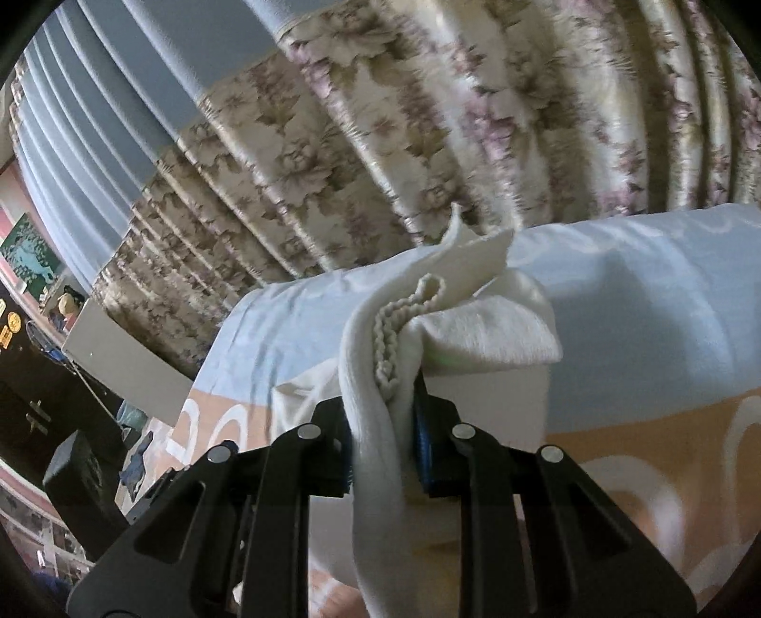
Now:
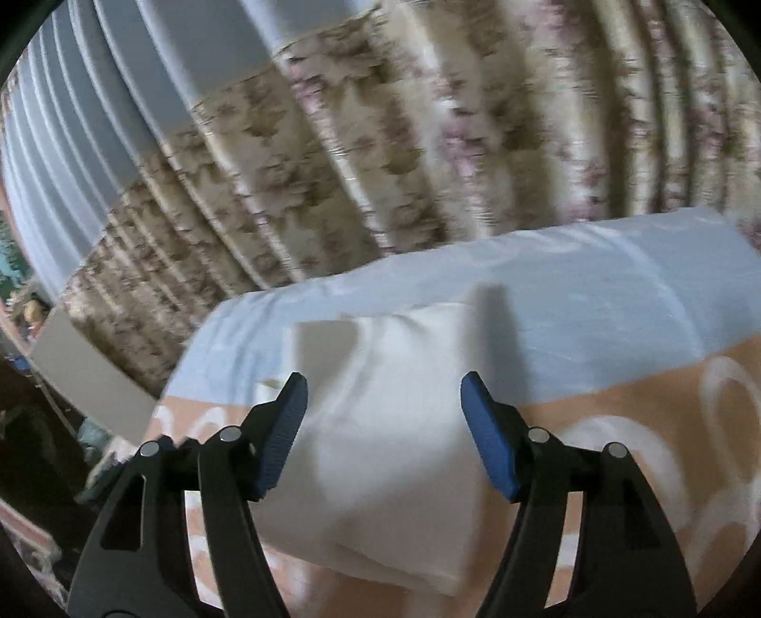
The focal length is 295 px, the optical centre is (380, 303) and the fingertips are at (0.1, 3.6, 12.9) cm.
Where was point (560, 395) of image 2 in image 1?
[583, 426]
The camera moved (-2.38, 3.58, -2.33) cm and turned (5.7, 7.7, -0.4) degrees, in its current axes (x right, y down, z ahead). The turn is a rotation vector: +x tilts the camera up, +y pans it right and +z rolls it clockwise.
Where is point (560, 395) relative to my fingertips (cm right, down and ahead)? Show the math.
Same point in image 1: (583, 426)
Lens distortion: too large to triangulate
Estimated depth ~ 20.5 cm
Right of the camera ~ 15.1 cm
Down from the camera ~ 7.7 cm
Offset = (right, down, depth) - fingertips = (15.1, 7.7, 20.5) - (0.1, 3.6, 12.9) = (15.0, 4.1, 7.6) cm
Between the fingers? no
